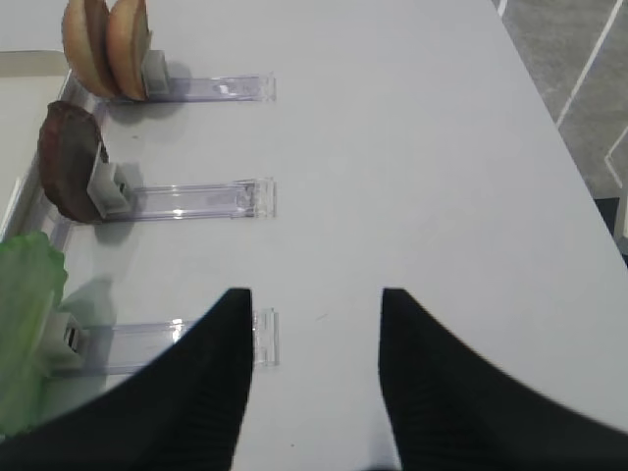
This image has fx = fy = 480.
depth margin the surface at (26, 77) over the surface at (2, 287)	248 mm
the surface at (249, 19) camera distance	577 mm
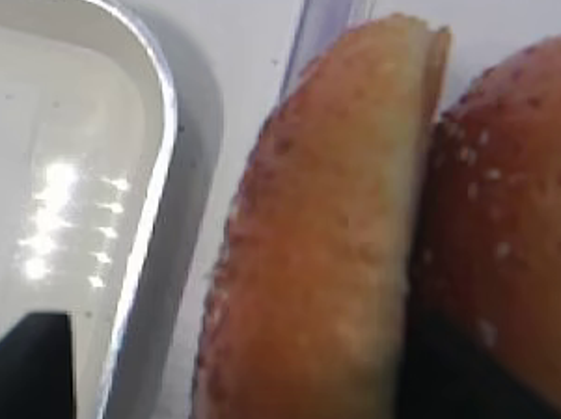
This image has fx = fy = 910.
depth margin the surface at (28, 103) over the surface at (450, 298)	75 mm
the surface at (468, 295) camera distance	133 mm
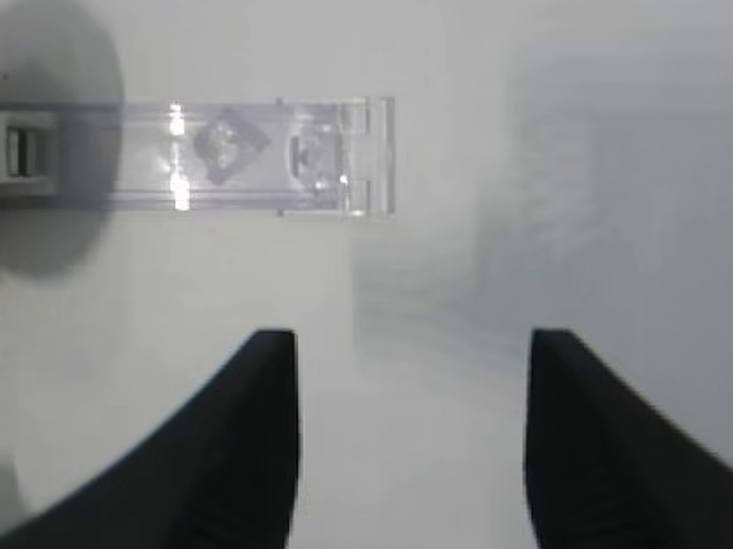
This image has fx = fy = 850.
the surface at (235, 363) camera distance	108 mm
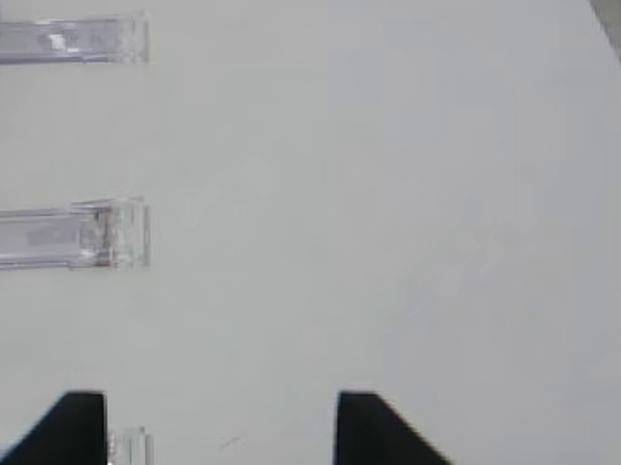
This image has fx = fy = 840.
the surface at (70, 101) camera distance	458 mm
